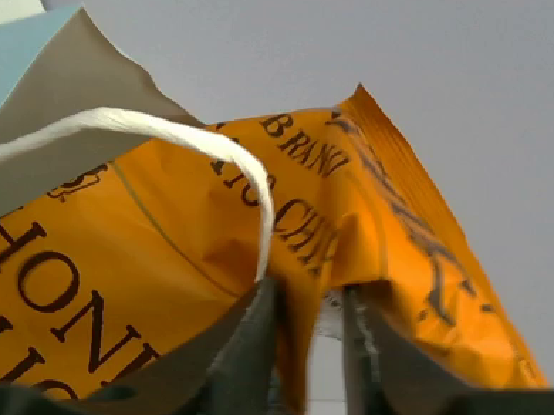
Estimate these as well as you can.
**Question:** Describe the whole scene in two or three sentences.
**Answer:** A crinkled orange bag with dark printed lettering lies on a plain grey surface. At the left, a paper item with a light blue side and a white cord handle overlaps it. Dark, blurry gripper fingers reach in from the bottom edge.

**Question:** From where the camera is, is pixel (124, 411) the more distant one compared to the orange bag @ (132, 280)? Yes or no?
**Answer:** No

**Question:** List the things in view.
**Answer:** An orange printed bag, a white cord, a light blue and grey paper item, dark gripper fingers and a grey surface.

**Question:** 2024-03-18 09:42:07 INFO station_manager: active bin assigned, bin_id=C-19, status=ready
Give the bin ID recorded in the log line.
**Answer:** The bin ID is C-19.

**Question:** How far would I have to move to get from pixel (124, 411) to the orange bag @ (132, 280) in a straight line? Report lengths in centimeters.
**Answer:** ~9.3 cm

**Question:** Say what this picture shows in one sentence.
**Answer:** It shows a close-up of an orange printed package beside a paper item with a white cord, with a dark gripper at the bottom of the view.

